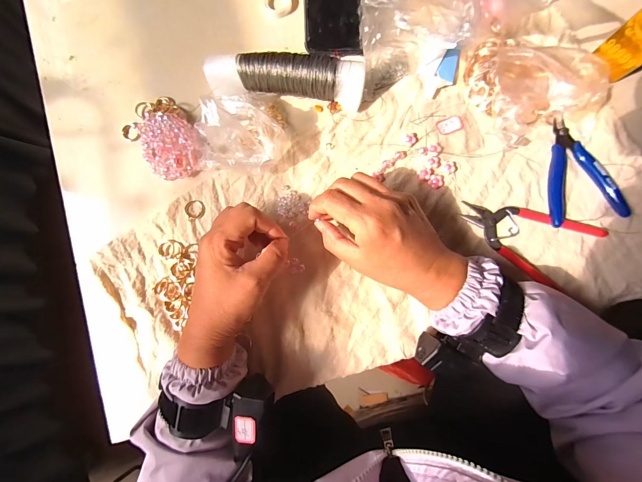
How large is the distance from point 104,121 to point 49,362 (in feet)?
2.218

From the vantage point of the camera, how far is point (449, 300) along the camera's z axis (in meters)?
0.252

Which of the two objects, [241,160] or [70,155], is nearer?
[241,160]

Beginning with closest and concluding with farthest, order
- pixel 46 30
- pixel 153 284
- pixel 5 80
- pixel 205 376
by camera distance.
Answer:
pixel 205 376, pixel 153 284, pixel 46 30, pixel 5 80

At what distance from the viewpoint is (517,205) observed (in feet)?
1.018

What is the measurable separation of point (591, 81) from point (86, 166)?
569 millimetres

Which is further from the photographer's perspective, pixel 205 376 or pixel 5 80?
pixel 5 80

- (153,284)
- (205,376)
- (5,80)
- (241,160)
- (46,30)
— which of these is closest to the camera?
(205,376)

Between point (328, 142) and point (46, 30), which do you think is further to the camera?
point (46, 30)

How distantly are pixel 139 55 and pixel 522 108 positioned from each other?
46.9 centimetres

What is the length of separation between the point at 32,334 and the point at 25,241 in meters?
0.237

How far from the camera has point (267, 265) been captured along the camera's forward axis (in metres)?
0.251

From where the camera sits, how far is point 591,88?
0.274 meters

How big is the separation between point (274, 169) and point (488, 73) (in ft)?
0.834

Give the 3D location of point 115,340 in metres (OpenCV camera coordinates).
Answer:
(-0.265, 0.127, 0.360)

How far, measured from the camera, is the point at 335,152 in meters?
0.329

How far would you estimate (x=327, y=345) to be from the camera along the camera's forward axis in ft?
1.009

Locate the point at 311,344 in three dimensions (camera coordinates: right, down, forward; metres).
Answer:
(-0.011, 0.115, 0.310)

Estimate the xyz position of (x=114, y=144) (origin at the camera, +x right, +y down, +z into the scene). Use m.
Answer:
(-0.264, -0.123, 0.358)

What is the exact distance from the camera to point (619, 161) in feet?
1.002

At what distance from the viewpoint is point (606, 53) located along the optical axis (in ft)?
1.004

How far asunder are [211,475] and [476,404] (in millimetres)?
351

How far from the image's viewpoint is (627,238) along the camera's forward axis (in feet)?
0.991
